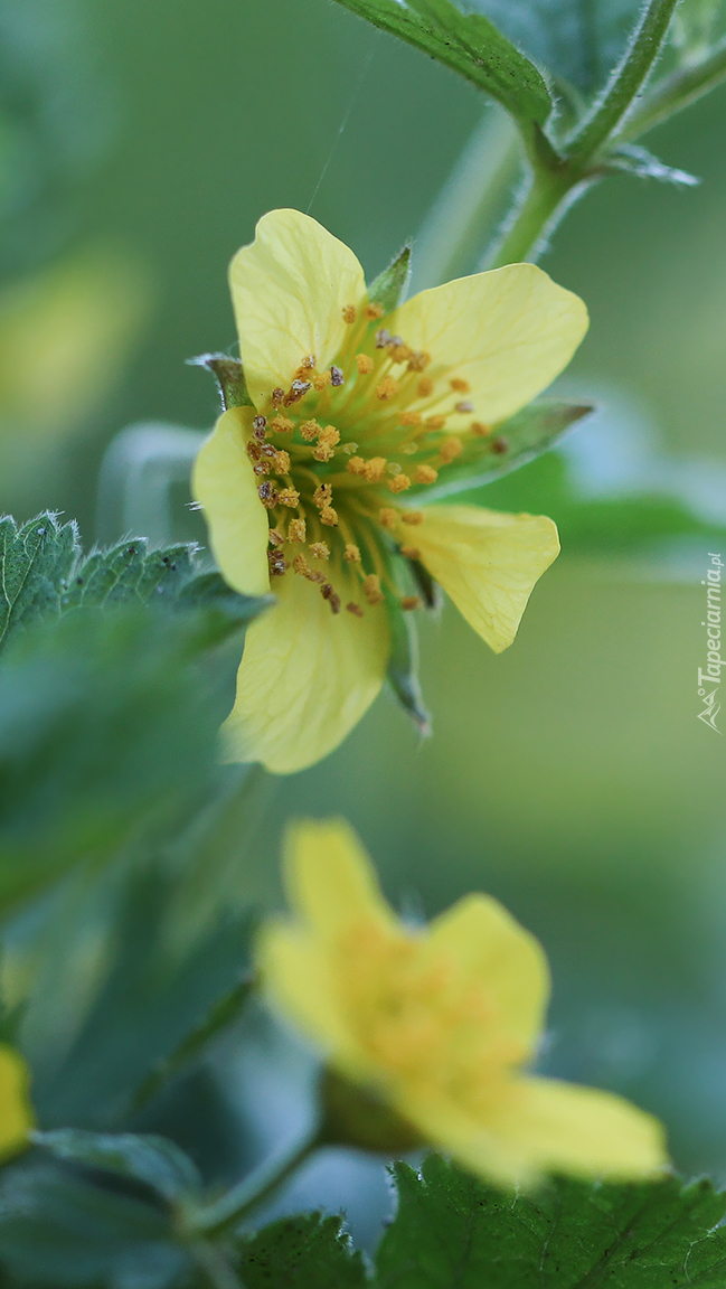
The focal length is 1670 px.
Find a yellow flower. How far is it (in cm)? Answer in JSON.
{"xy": [364, 469], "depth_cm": 6.7}
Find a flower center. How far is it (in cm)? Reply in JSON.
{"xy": [359, 459], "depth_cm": 6.8}
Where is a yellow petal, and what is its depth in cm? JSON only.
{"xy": [546, 1134], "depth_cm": 5.4}
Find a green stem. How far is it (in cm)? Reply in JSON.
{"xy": [250, 1194], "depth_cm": 5.6}
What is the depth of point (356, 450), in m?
0.069
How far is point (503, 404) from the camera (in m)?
0.067
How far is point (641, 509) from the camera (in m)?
0.084
